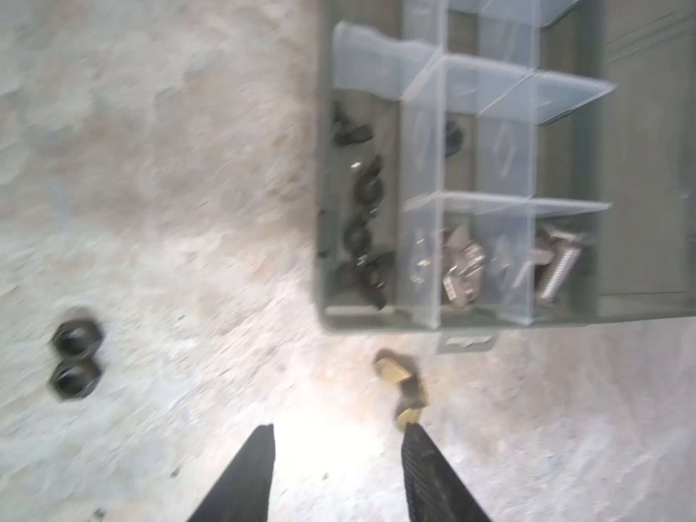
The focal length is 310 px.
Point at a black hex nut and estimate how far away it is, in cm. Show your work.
Pixel: (75, 338)
Opposite edges: (73, 320), (81, 360)
Size in the image = √((81 - 73)² + (360 - 320)²) = 41 px
Real size ≈ 2.2 cm
Distance from the camera = focal length × real size / size in the image = 310 × 2.2 / 41 = 16.6 cm
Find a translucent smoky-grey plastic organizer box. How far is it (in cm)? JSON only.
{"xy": [484, 47], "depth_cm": 23.5}
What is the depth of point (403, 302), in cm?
21.9
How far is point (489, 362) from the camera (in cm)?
25.1
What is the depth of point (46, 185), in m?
0.180
